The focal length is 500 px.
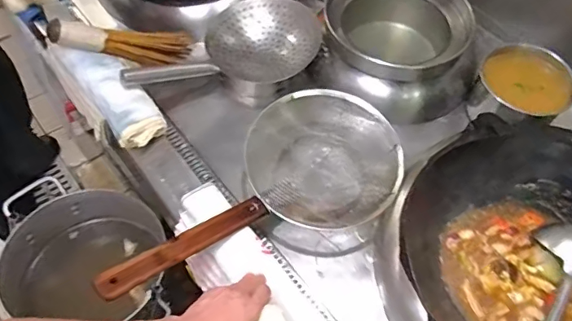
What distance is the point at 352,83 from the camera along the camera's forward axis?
1095mm

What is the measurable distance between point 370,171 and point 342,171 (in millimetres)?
54

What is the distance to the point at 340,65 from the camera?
1091 millimetres

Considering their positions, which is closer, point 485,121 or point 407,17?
point 485,121

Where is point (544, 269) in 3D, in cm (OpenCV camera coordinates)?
(41.2, 17.3, 79.5)

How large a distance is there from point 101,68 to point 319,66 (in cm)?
45.2

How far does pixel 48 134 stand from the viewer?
5.941 feet

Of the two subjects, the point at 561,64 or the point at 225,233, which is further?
the point at 561,64

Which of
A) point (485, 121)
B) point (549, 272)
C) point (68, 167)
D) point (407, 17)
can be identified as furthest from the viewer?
point (68, 167)

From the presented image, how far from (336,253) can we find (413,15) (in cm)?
57.4

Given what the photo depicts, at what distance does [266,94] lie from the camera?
3.609ft

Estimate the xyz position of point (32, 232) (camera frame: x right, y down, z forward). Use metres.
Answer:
(-0.520, 0.148, 1.023)

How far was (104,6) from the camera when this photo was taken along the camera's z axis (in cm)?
123.4

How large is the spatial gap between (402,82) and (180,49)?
485mm

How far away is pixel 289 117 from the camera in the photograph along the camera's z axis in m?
1.011

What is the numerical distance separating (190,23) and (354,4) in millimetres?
380

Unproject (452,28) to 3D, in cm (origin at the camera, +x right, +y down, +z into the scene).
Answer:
(36.0, -28.4, 107.8)

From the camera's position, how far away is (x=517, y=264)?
805 mm

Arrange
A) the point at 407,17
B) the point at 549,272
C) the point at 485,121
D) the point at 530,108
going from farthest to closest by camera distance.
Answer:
the point at 407,17 > the point at 530,108 > the point at 485,121 > the point at 549,272

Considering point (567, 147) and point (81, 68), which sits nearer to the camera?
point (567, 147)

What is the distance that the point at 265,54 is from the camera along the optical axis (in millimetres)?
1117

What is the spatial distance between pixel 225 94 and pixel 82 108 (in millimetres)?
297

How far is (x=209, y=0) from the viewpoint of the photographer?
115.1 cm
